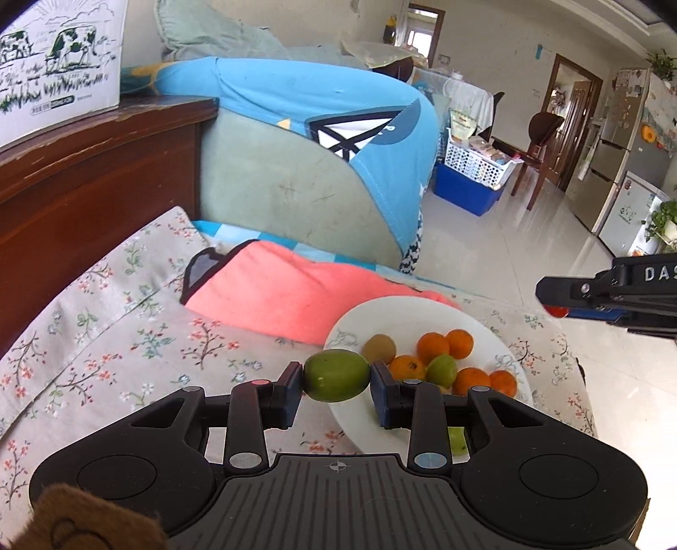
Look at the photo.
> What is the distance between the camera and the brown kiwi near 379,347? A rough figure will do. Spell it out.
Two hundred fifty-eight millimetres.
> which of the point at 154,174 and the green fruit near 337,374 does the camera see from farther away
The point at 154,174.
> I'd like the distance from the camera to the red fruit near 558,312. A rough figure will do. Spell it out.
One hundred sixty-one millimetres.
